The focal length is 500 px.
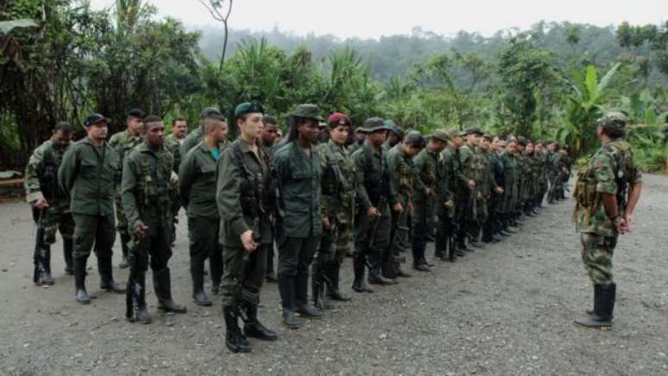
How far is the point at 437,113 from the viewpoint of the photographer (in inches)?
972

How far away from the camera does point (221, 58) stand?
15.0 metres

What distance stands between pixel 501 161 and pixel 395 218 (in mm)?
4291

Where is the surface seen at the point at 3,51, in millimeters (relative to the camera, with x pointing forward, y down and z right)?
(8859, -2418, -5855)

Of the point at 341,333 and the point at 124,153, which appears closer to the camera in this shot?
the point at 341,333

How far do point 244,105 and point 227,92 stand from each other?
10149mm

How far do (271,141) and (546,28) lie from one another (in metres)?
77.7

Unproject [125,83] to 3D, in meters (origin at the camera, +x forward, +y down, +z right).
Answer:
(12.80, -2.68, -5.34)

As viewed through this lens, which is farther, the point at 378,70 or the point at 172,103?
the point at 378,70

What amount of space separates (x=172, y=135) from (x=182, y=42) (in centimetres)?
620

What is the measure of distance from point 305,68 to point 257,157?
12772 millimetres

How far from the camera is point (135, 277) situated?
4.56 meters

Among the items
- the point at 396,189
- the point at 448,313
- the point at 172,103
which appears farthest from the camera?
the point at 172,103

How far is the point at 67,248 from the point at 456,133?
553 centimetres

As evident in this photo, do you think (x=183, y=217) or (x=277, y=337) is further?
(x=183, y=217)

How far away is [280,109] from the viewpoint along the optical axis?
1520cm

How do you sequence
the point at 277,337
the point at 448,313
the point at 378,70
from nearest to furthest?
the point at 277,337
the point at 448,313
the point at 378,70

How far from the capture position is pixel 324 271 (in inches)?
203

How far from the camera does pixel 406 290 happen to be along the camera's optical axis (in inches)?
232

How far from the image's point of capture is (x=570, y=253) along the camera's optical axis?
8.01m

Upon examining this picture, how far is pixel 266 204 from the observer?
415 cm

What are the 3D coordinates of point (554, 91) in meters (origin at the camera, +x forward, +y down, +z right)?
(20.34, -3.94, 8.98)

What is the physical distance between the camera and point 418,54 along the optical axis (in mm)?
76062
